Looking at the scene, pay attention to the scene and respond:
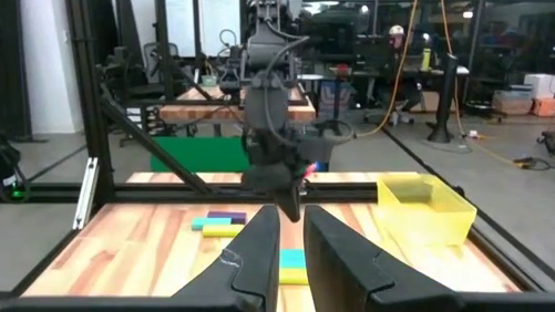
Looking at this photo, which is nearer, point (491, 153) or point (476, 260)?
point (476, 260)

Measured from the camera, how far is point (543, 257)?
6.915 ft

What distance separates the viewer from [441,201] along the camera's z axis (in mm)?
747

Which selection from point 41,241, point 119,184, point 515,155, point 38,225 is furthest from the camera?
point 515,155

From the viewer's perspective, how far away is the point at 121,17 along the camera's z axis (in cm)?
456.0

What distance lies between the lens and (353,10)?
4.868 m

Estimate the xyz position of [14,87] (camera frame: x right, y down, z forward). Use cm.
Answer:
(-293.0, -76.0, 388.9)

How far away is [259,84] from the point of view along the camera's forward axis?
463mm

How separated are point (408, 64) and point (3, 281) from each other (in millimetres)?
4760

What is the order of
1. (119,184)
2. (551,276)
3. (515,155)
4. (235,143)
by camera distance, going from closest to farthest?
(119,184)
(235,143)
(551,276)
(515,155)

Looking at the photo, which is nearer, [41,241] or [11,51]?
[41,241]

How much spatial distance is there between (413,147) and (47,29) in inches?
172.24

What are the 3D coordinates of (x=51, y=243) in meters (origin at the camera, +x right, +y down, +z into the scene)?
(-0.416, 0.162, 0.640)

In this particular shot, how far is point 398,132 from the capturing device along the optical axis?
15.752ft

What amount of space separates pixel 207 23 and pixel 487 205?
3.733m

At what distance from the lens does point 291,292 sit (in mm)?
515

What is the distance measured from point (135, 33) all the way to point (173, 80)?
3124 millimetres

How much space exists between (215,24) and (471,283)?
15.190 ft

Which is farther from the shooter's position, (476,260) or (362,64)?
(362,64)

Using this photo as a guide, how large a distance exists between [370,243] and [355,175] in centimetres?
89.8

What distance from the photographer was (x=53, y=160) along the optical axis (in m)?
3.493

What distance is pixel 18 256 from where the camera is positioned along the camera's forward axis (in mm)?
603

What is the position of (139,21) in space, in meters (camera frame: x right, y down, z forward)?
(-1.851, -1.796, 4.755)
